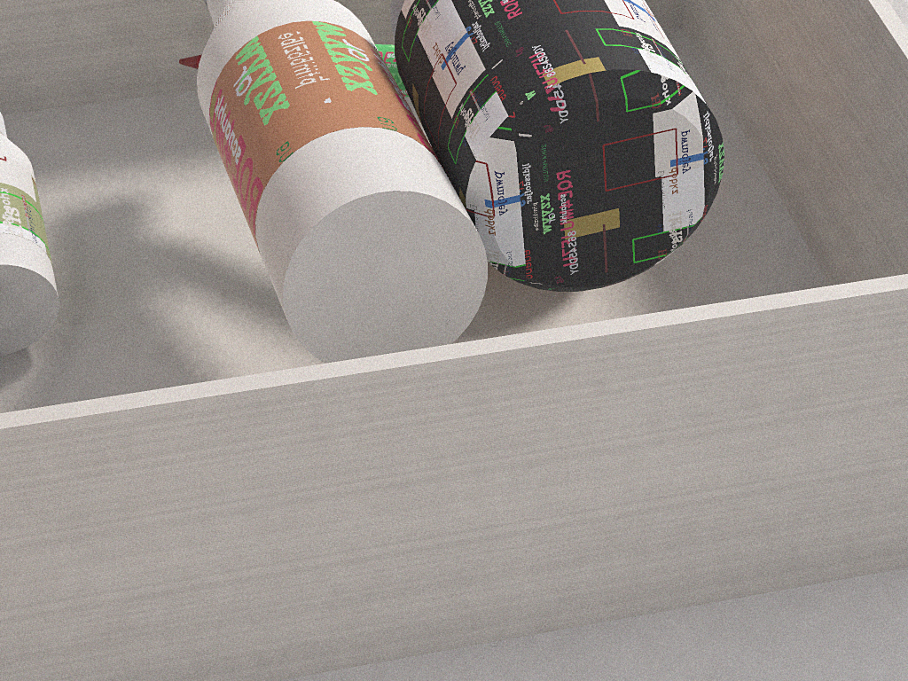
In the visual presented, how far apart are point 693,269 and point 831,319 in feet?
0.617

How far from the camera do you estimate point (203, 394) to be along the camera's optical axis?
725 millimetres

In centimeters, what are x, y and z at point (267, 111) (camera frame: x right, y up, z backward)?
(-5.6, 6.9, -80.7)

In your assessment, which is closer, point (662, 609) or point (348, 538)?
point (348, 538)

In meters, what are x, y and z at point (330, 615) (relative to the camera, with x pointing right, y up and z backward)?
(-0.037, -0.081, -0.795)

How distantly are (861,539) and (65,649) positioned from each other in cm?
24.8

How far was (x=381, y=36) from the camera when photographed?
103.0cm

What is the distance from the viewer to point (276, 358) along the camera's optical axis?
0.911 m

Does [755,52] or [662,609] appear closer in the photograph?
[662,609]

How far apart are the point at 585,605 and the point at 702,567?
38mm

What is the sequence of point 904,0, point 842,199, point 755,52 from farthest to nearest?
point 904,0
point 755,52
point 842,199

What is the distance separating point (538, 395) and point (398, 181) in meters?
0.072

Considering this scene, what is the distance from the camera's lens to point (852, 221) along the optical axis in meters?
0.920

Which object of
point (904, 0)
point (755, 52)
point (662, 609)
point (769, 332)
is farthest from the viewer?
point (904, 0)

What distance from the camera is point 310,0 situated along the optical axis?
33.83 inches

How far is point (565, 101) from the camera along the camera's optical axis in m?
0.764

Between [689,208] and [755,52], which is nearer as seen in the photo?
[689,208]

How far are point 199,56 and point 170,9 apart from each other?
0.057 m

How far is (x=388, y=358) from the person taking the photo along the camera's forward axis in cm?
73.8

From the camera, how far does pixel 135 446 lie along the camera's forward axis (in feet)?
2.392

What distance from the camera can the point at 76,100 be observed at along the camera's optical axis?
1.012 meters

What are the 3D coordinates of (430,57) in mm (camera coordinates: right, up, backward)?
(-7, 86, -813)

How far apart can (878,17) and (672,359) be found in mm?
172
